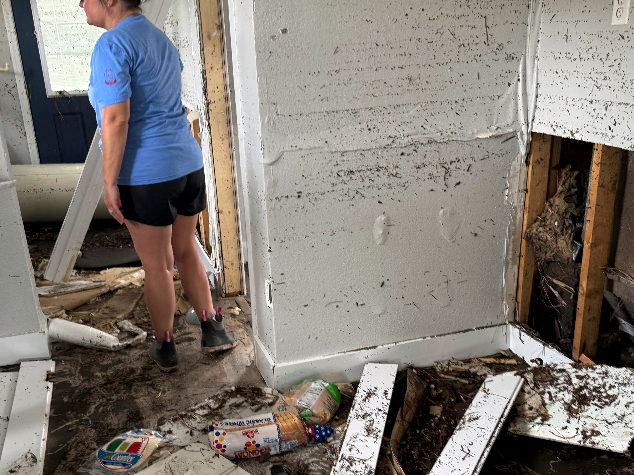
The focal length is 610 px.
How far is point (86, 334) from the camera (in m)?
2.707
